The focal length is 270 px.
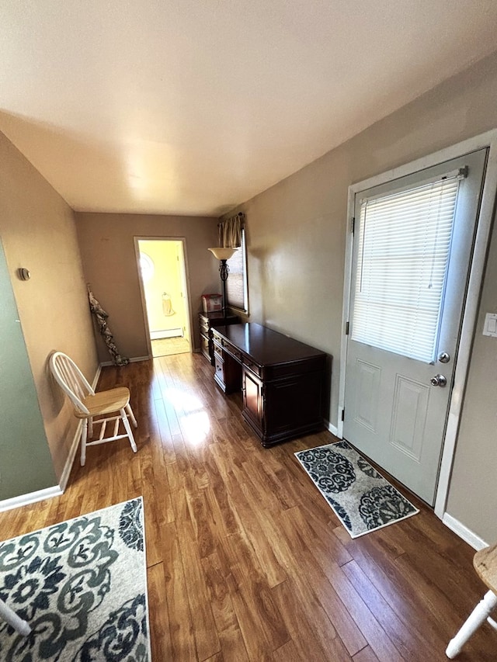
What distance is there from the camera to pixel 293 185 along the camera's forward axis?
260 cm

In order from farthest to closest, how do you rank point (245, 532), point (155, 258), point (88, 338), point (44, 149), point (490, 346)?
point (155, 258), point (88, 338), point (44, 149), point (245, 532), point (490, 346)

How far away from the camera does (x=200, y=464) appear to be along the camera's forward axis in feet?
7.03

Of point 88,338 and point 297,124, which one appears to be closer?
point 297,124

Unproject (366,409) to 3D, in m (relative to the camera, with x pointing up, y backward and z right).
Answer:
(-0.61, -2.06, 0.91)

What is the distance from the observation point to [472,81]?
124cm

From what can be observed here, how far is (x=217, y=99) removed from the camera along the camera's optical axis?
4.76ft

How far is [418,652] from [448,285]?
1607 millimetres

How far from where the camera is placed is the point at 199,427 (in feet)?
8.73

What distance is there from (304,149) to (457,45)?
1.07 m

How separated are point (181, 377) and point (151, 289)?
9.39ft

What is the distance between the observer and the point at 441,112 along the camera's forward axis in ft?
4.49

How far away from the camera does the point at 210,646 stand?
108 cm

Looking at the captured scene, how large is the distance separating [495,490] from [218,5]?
2.38 m

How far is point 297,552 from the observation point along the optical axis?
4.73 feet

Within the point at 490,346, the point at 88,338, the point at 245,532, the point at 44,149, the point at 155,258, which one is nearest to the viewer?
the point at 490,346

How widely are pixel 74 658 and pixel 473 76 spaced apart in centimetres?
304

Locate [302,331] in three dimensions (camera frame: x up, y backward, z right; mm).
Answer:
(-8, -2715, 552)

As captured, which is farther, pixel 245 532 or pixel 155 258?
pixel 155 258

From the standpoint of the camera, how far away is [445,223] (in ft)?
4.62

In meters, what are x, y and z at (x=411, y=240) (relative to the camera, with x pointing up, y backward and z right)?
(0.54, -1.59, 0.97)

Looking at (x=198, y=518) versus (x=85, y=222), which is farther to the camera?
(x=85, y=222)

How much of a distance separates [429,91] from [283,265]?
5.54ft
